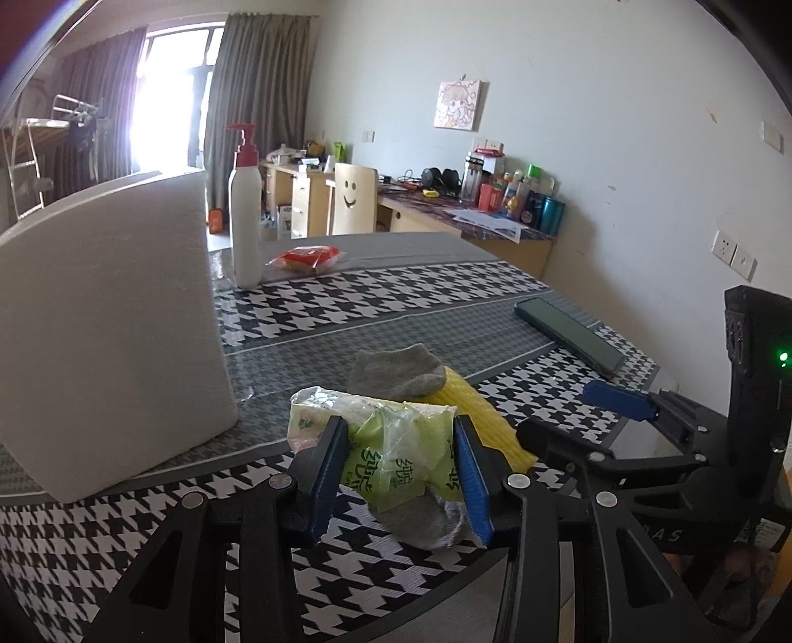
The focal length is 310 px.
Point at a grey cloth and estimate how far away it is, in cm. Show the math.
Pixel: (408, 374)
Opposite edges: (348, 380), (443, 368)
Apparent span = √((443 − 348)² + (380 − 368)²) = 96 px
Physical span ≈ 6.9 cm
Distance = focal length × physical span / apparent span = 310 × 6.9 / 96 = 22.3 cm
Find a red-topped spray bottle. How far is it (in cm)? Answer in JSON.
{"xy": [246, 179], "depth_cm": 26.8}
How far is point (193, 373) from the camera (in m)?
0.138
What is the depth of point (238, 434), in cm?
17.8
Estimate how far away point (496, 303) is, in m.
0.401
